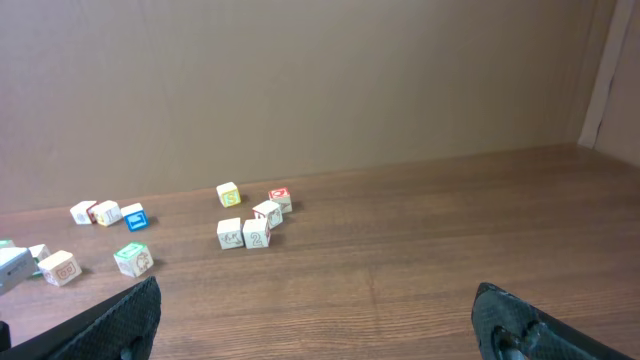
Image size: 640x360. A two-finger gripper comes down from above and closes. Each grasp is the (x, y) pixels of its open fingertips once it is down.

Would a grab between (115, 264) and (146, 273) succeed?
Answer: Yes

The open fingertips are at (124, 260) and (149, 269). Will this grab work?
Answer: Yes

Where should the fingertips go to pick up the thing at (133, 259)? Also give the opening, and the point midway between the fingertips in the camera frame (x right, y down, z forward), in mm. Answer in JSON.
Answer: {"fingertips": [[109, 283], [161, 248]], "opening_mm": 76, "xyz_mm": [-236, 113, 424]}

